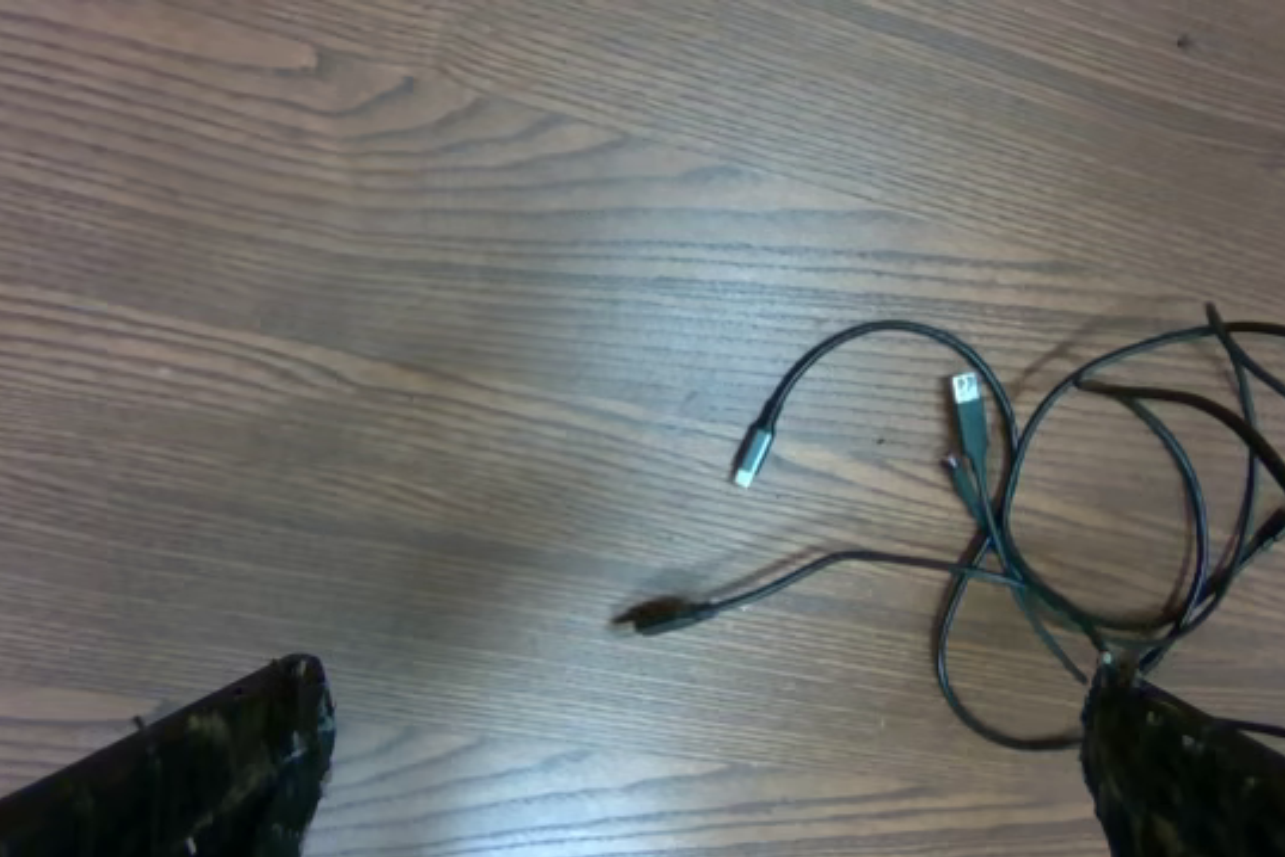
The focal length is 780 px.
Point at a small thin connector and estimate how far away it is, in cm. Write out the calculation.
Location: (667, 612)
Edges: (620, 623), (709, 605)
Apparent size = √((709 − 620)² + (623 − 605)²) = 91 px
Physical size ≈ 4.3 cm
Distance = focal length × physical size / apparent size = 780 × 4.3 / 91 = 36.9 cm
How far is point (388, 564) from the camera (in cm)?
34.5
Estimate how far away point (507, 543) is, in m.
0.35
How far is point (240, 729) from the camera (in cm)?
7.7
